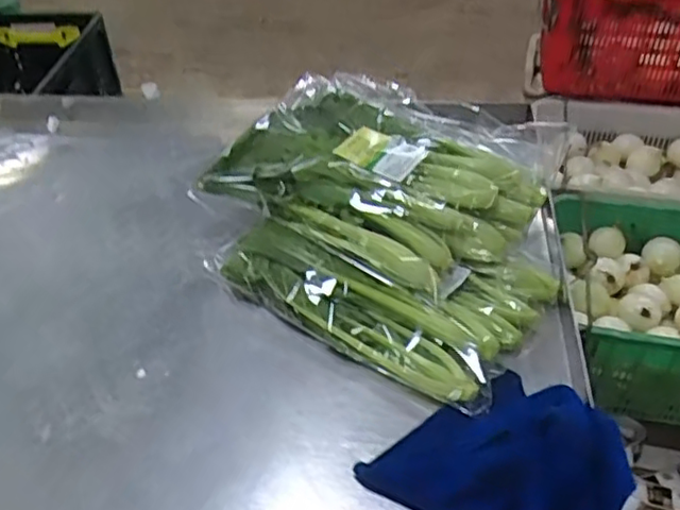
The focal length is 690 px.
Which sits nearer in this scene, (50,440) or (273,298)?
(50,440)

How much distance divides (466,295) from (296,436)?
0.226m

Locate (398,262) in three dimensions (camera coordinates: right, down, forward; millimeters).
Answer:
(61, 8, 709)

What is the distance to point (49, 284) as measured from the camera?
81.3 cm

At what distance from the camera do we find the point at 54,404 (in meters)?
0.674

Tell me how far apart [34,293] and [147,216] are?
170 millimetres

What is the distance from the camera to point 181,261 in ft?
2.675

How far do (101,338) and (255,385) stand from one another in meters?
0.190

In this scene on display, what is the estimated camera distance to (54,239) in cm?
87.3

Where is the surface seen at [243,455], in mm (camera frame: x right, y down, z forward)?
(-85, 177, 608)

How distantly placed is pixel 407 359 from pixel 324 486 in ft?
0.468

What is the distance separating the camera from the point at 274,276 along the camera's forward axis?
29.32 inches

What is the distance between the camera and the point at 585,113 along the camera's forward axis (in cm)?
191.2

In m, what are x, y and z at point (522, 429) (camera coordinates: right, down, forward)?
(0.148, 0.142, 0.559)

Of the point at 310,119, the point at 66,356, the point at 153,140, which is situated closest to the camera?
the point at 66,356

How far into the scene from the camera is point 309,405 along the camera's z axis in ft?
2.119

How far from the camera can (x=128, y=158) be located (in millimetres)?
1015

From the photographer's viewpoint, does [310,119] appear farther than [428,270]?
Yes

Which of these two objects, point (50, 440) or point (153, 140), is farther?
point (153, 140)

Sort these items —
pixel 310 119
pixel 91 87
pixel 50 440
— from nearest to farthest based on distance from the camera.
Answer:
1. pixel 50 440
2. pixel 310 119
3. pixel 91 87

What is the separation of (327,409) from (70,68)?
46.29 inches

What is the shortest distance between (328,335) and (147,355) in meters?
0.190

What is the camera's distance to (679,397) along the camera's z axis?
49.69 inches
